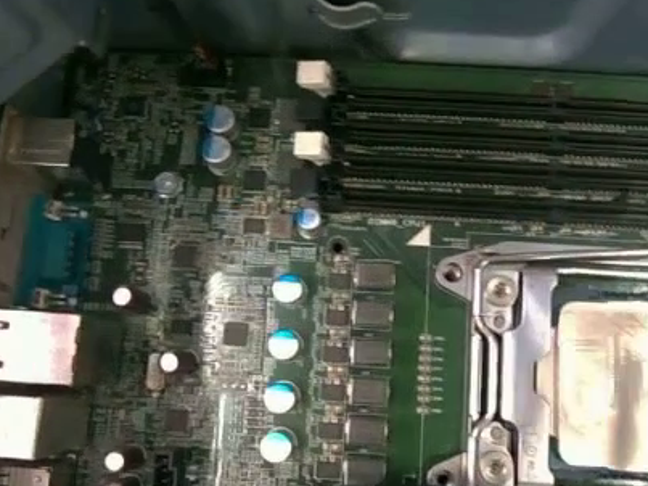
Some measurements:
measured depth of the cpu cover at pixel <539, 364>: 164 mm
the surface at <563, 155> depth from viewpoint: 180 mm
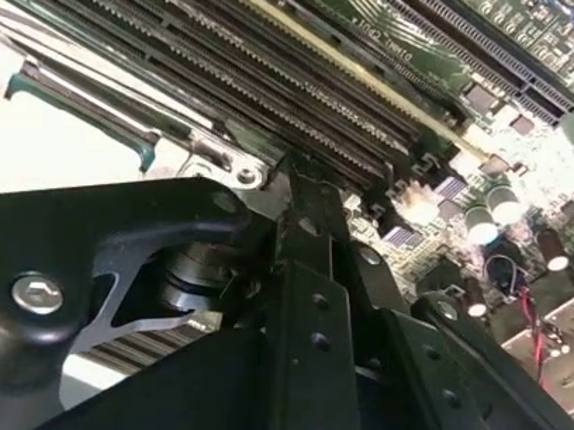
measured depth of the cpu at pixel <58, 151>: 154 mm
the surface at <300, 301> depth from viewpoint: 89 mm
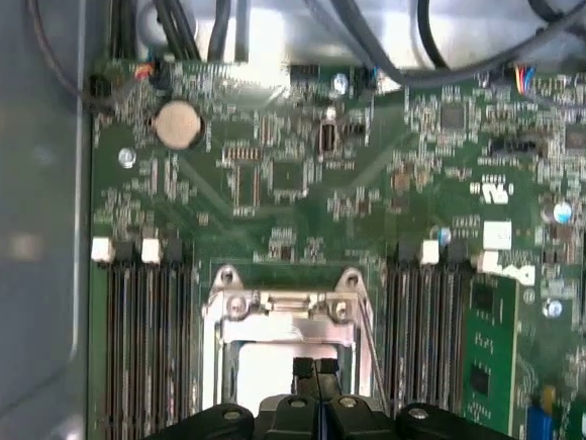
measured depth of the cpu cover at pixel <288, 306>: 175 mm
the green upright card at pixel <485, 345> depth from viewpoint: 163 mm
